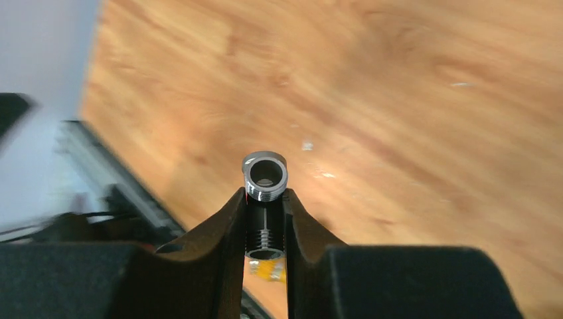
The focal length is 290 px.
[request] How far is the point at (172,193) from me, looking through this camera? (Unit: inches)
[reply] about 18.2 inches
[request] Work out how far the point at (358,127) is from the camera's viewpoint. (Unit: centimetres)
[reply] about 29.6 centimetres
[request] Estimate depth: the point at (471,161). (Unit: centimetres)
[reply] about 24.8 centimetres
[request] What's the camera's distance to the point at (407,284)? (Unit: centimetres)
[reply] about 3.2 centimetres
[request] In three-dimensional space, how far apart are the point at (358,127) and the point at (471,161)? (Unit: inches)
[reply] about 4.1 inches
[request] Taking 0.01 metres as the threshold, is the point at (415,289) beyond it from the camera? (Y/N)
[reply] Y
